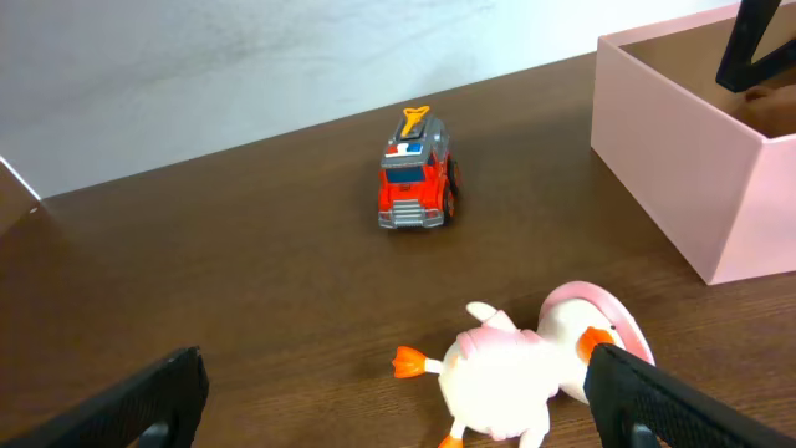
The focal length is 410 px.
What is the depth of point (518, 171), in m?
0.389
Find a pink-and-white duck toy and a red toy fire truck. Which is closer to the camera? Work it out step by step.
Pink-and-white duck toy: pixel (506, 366), depth ≈ 19.2 cm
Red toy fire truck: pixel (418, 192), depth ≈ 32.6 cm
Comparison: 19.2 < 32.6
Closer: pink-and-white duck toy
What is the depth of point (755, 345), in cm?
21.5
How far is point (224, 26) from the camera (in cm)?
51.4
